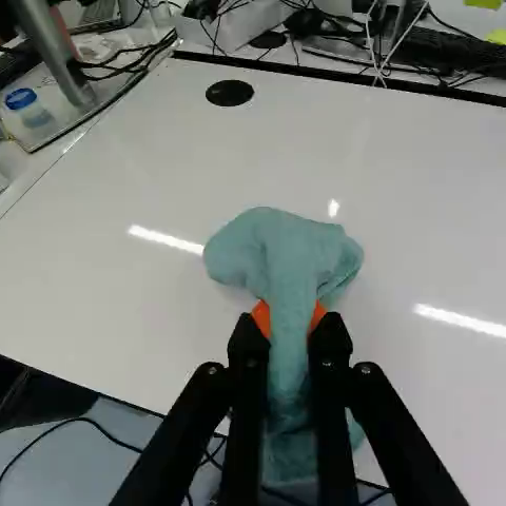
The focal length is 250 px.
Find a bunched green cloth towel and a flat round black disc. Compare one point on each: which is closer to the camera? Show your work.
Bunched green cloth towel: pixel (279, 253), depth: about 15.1 cm
Flat round black disc: pixel (230, 93), depth: about 46.6 cm
Depths: 15.1 < 46.6
Closer to the camera: bunched green cloth towel
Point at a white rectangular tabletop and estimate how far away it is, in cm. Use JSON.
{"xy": [435, 232], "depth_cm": 31.6}
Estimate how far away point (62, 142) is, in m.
0.474
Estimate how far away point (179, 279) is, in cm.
28.4
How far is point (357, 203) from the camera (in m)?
0.338
